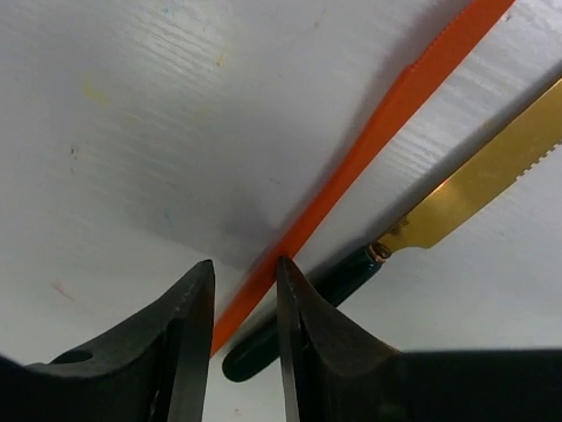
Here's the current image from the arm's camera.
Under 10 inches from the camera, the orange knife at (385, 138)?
yep

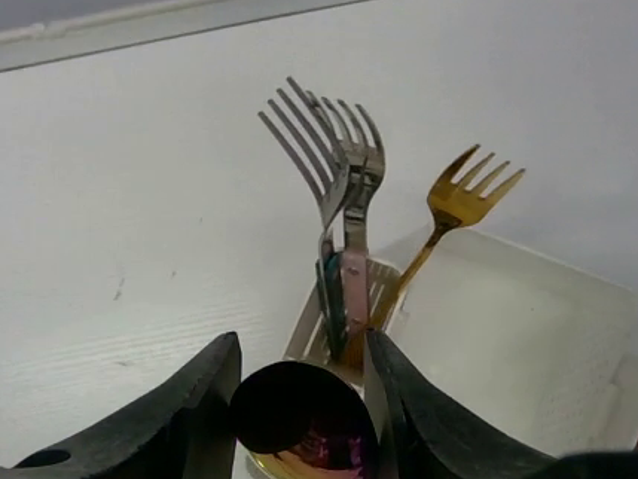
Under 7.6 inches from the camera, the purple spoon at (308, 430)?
yep

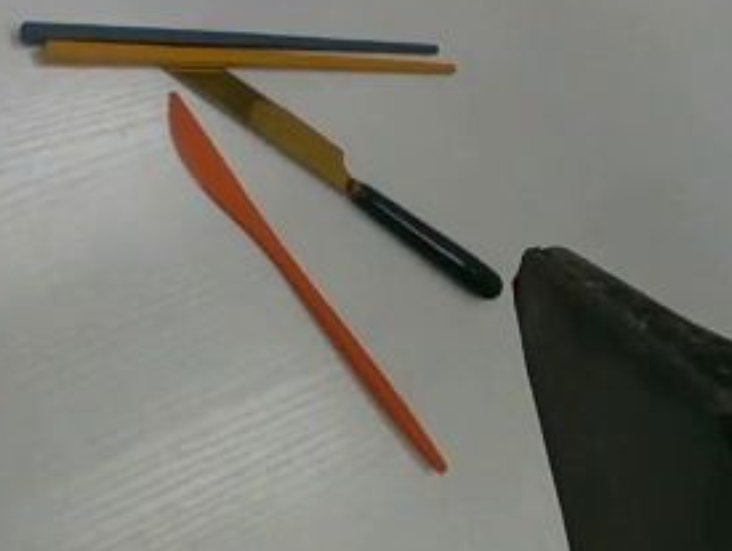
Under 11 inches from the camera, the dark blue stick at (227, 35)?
nope

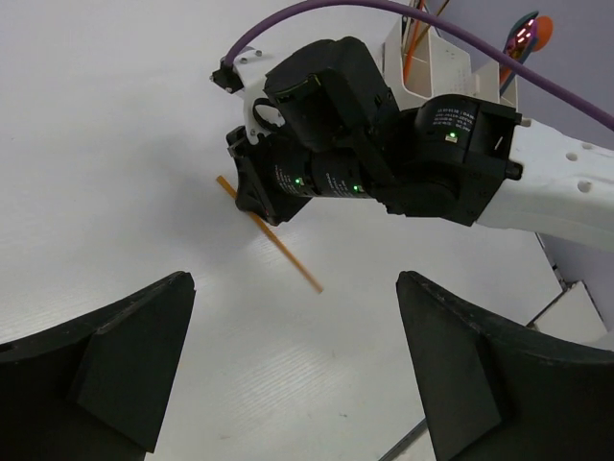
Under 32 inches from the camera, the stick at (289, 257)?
yep

